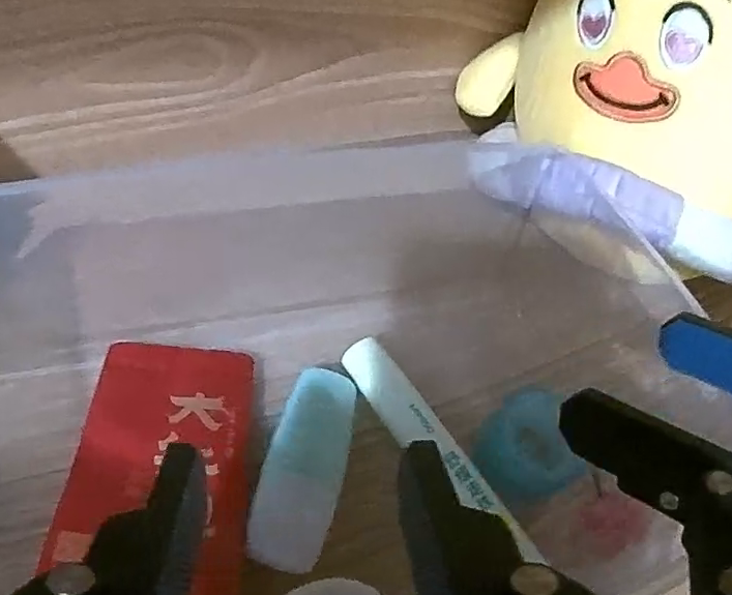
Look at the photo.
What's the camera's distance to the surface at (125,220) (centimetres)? 18.4
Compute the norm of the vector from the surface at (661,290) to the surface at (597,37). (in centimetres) 11.7
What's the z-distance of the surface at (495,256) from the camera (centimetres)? 27.8
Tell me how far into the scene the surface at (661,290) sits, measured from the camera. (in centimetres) 20.6
